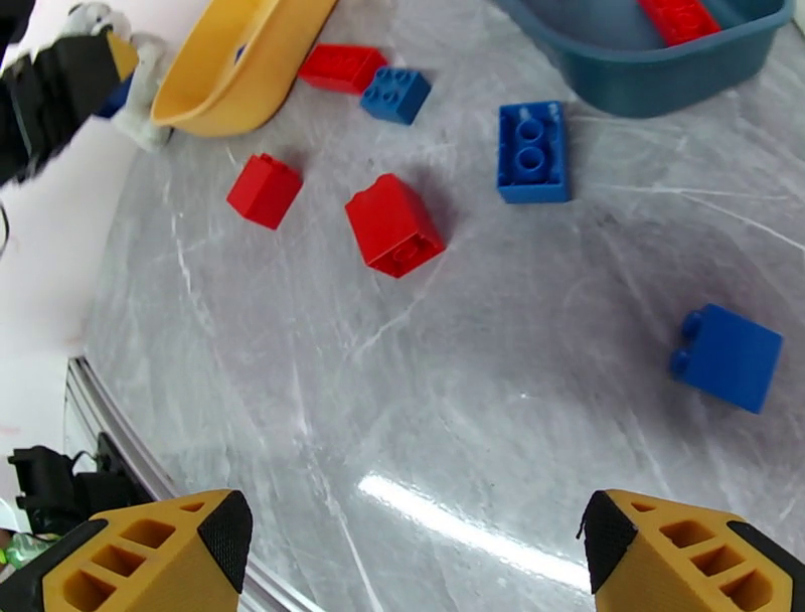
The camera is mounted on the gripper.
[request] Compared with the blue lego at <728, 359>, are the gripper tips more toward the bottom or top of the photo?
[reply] Bottom
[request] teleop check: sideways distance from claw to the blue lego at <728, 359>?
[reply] Right by 11.5 cm
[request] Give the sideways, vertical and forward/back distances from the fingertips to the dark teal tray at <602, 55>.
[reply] Right by 7.0 cm; up by 11.2 cm; forward by 10.0 cm
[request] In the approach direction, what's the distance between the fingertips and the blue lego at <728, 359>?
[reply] 4.3 cm
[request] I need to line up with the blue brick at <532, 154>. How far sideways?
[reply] Right by 5.4 cm
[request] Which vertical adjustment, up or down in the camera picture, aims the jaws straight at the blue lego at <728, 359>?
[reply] Up
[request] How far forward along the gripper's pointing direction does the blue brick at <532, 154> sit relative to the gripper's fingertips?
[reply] 14.0 cm
